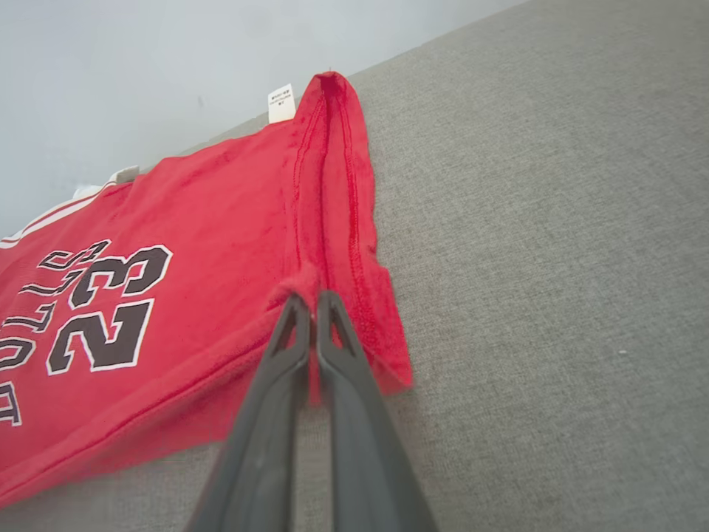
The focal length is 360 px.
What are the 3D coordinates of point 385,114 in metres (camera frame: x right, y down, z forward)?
(0.023, -0.114, 0.283)

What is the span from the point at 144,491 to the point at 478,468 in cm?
14.6

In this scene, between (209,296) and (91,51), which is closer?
(209,296)

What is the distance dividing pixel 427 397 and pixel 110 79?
23.17 inches

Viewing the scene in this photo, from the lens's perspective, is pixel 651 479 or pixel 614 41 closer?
pixel 651 479

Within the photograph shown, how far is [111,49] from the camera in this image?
18.28 inches

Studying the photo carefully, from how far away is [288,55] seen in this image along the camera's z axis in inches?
19.72

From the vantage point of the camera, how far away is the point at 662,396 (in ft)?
0.40

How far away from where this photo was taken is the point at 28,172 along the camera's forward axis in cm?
54.8

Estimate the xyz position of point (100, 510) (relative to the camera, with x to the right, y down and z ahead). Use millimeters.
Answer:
(-119, 115, 150)

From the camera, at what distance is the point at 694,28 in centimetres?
24.9

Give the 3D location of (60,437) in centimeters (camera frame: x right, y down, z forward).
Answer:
(-15.8, 9.2, 17.4)

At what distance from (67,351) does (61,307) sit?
50 millimetres

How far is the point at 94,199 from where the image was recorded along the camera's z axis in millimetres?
346

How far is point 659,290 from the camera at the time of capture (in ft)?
0.47

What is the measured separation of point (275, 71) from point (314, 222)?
40.5 centimetres

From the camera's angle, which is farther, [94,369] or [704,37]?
[704,37]

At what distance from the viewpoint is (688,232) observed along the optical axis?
0.15 meters

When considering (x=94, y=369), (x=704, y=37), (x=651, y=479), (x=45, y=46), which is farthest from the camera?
(x=45, y=46)

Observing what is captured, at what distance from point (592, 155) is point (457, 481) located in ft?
0.56

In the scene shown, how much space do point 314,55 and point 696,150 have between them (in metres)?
0.46

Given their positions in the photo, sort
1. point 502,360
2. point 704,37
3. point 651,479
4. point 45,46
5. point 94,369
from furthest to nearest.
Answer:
point 45,46 > point 704,37 > point 94,369 > point 502,360 > point 651,479

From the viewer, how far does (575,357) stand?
137 millimetres
